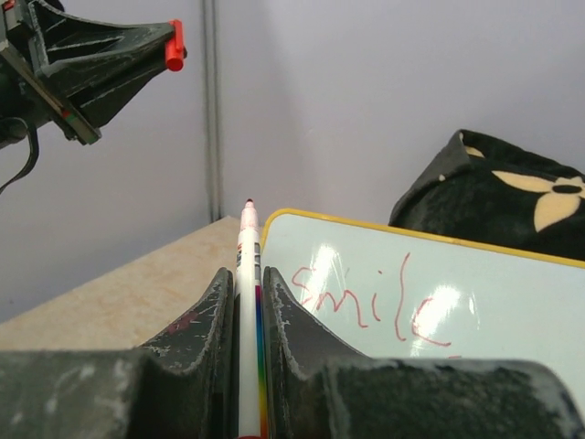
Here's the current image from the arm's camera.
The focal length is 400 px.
How far from the camera would you say the surface at (56, 109) is? A rough figure will do.
Roughly 25 cm.
please estimate depth for the surface at (222, 174)
A rough figure will do.
It's about 100 cm away.
What's the length of the vector from the surface at (214, 402) to the surface at (421, 270)? A rough figure will do.
Approximately 36 cm.
Not the pixel distance, the real one: how far is the surface at (26, 261) from the surface at (218, 396)? A rough figure will do.
74 cm
What's the distance to the surface at (218, 396) from the camera position? A rough figure will do.
I'd estimate 8 cm.
